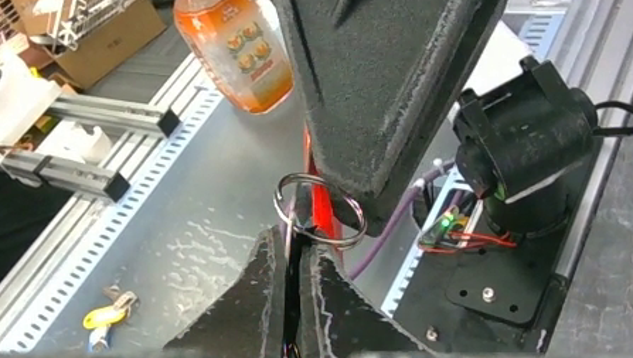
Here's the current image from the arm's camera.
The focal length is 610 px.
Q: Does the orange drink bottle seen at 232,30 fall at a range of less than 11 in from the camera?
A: no
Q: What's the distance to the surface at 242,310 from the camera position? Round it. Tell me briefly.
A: The depth is 4 in.
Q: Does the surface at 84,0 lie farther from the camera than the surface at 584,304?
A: yes
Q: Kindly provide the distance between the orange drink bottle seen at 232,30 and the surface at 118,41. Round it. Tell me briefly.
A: About 85 in, straight-line.
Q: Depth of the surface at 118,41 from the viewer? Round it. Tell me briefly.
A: Maybe 103 in.
